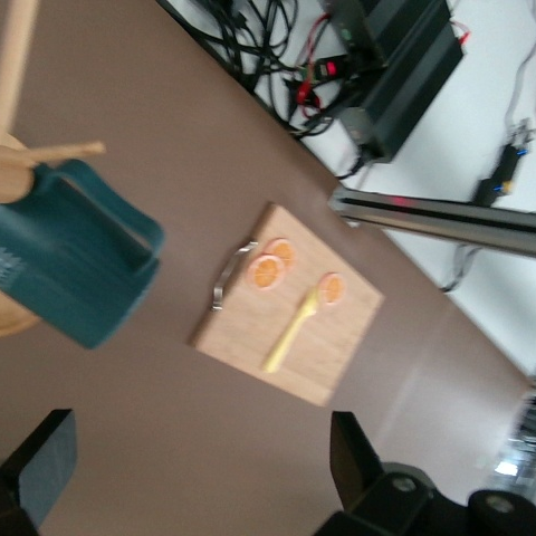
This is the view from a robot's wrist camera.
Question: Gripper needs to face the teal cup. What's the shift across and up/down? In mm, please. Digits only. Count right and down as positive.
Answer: -80, -67

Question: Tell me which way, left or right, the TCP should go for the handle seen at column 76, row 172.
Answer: left

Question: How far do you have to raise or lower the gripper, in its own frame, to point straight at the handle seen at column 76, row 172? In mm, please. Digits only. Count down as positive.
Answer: -110

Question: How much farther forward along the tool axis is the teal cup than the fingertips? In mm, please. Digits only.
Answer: 83

